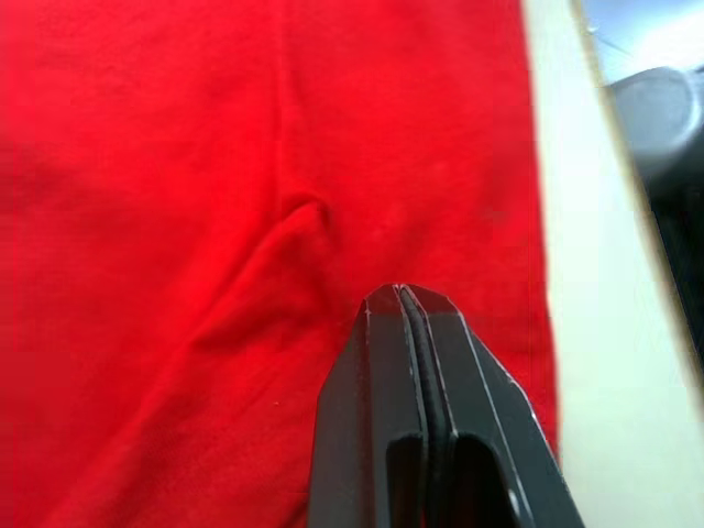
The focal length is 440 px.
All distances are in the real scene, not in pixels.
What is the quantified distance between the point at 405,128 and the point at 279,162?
3.7 cm

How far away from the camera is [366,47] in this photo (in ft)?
0.430

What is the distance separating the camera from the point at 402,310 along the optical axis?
7.6 centimetres

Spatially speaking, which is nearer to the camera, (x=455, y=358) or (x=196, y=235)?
(x=455, y=358)

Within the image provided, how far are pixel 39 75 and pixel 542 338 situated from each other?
149mm

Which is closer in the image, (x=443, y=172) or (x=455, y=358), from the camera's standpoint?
(x=455, y=358)

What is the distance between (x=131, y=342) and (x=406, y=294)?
0.059m

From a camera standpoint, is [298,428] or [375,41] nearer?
[298,428]

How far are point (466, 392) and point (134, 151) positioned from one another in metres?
0.101

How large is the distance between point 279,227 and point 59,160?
0.062m

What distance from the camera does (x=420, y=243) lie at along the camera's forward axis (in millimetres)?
105

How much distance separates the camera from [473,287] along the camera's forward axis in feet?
0.337

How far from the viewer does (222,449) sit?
0.081 metres

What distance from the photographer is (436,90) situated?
12.8cm

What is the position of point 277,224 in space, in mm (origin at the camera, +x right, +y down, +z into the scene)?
(-17, -9, 98)

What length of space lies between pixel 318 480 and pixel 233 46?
0.120 m

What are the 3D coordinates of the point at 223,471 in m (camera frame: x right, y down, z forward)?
(-0.024, 0.039, 0.080)

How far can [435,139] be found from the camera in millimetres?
119

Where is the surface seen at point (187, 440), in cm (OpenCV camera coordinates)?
(-3.1, 3.3, 8.1)

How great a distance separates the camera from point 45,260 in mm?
98

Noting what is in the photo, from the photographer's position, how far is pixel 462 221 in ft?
0.358
